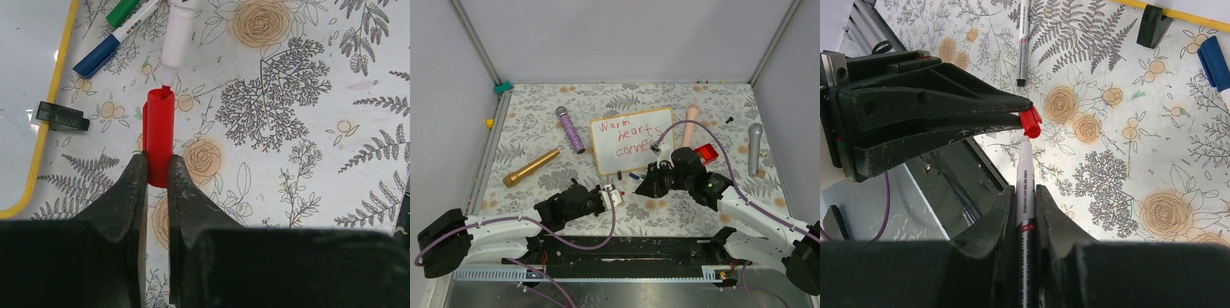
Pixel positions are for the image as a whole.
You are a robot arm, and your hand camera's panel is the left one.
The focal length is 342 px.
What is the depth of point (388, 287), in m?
0.030
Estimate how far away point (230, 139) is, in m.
0.225
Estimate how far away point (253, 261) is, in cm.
3.1
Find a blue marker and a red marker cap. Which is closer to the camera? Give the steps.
Blue marker: pixel (114, 42), depth ≈ 26.5 cm
Red marker cap: pixel (159, 129), depth ≈ 13.3 cm
Comparison: 13.3 < 26.5
Closer: red marker cap
